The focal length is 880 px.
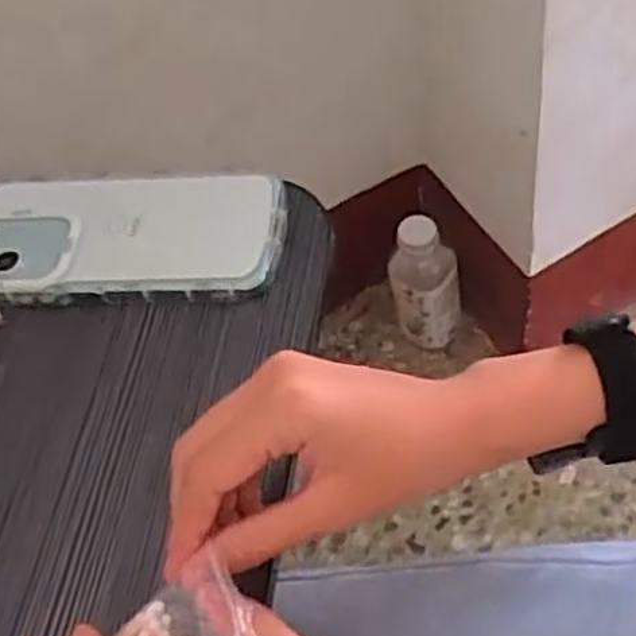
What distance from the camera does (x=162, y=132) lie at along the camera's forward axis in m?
0.746

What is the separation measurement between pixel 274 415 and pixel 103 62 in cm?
46.6

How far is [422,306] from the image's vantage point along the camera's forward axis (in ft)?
2.915

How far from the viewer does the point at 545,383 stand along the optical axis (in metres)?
0.337

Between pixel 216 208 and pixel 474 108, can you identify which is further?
pixel 474 108

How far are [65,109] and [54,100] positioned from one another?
0.012m

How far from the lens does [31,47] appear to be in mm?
658

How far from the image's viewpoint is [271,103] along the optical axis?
2.498 ft

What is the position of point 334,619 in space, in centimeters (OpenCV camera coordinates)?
(0.8, 12.8, 38.3)

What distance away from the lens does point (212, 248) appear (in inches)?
17.69

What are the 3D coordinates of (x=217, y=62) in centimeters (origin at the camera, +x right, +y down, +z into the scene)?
(-7.9, -20.8, 72.4)

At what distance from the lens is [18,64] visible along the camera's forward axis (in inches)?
26.01

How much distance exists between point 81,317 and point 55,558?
0.384ft

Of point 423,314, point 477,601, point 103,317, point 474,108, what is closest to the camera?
point 477,601

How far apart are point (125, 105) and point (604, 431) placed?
0.511m

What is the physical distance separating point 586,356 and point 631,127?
0.463 metres

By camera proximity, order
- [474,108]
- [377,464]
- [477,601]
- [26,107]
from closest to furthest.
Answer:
[377,464] → [477,601] → [26,107] → [474,108]

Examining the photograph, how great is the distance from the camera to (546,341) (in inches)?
38.85

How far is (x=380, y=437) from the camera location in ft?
1.045

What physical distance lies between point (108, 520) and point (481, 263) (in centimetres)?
62.1

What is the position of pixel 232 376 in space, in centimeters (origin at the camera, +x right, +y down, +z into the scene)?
(-4.0, 2.8, 43.3)

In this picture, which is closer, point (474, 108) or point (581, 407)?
point (581, 407)
